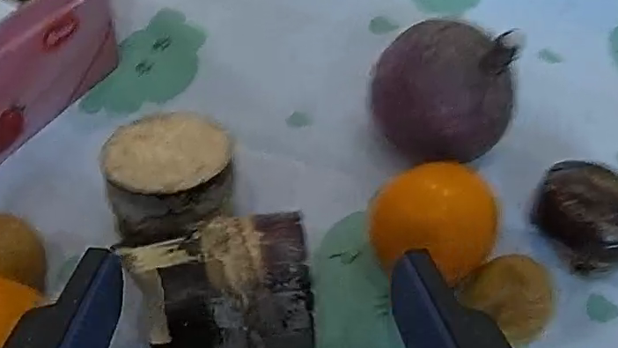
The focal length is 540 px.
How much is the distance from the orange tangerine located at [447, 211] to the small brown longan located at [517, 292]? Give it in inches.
~1.1 inches
